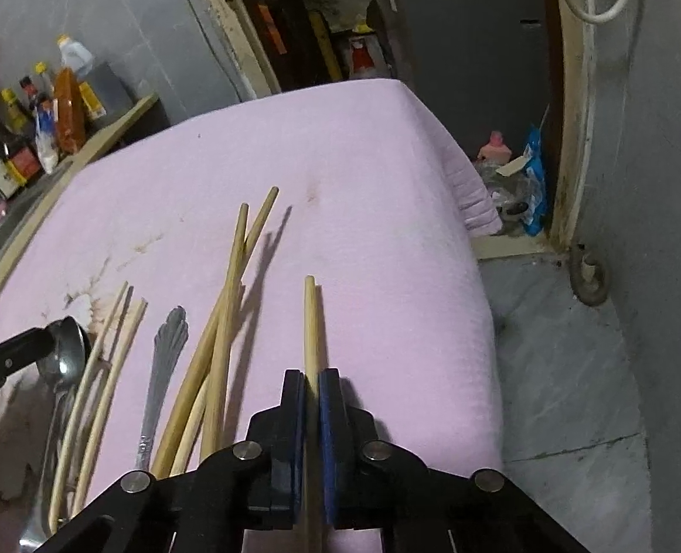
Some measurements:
Q1. How far does the point at (385, 377) lie from the point of view of this shot? No need to be exact.
A1. 13 cm

Q2. Work out how far the point at (489, 44) is from the camera's viewpoint. No need to be exact.
A2. 84 cm

Q3. camera to the point at (402, 490) distance pls
No need to be exact.
A3. 6 cm

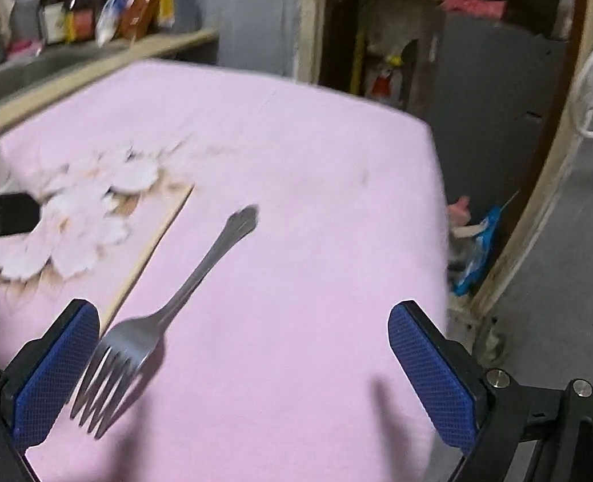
Q4. How far does the point at (424, 246) lie from the point of view of this shot? No need to be exact.
A4. 24 cm

Q5. Work out how far the point at (205, 111) is from the camera's viewpoint. No need to be exact.
A5. 36 cm

Q6. camera to the point at (193, 181) distance pls
No need to be exact.
A6. 27 cm

